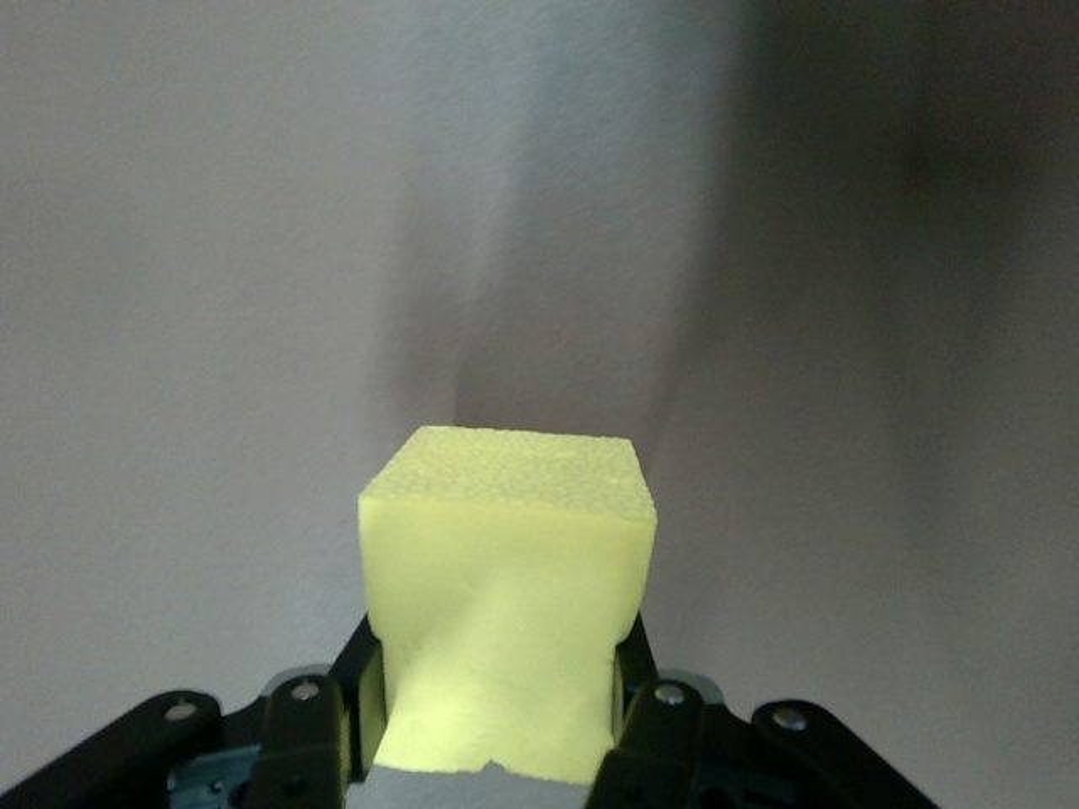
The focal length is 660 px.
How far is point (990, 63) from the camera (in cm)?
20.4
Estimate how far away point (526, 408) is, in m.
0.216
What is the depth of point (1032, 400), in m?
0.220
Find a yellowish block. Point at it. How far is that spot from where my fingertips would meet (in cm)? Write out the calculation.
Where the fingertips would meet: pixel (503, 658), depth ≈ 16.4 cm
Yellowish block: pixel (508, 538), depth ≈ 12.3 cm
Ahead = object depth − fingertip depth = 12.3 − 16.4 = -4.1 cm
Right of the fingertips ≈ 0.3 cm
Down from the fingertips ≈ -3.8 cm
Total distance = √(ahead² + right² + down²) = √((-4.1)² + 0.3² + (-3.8)²) = 5.6 cm
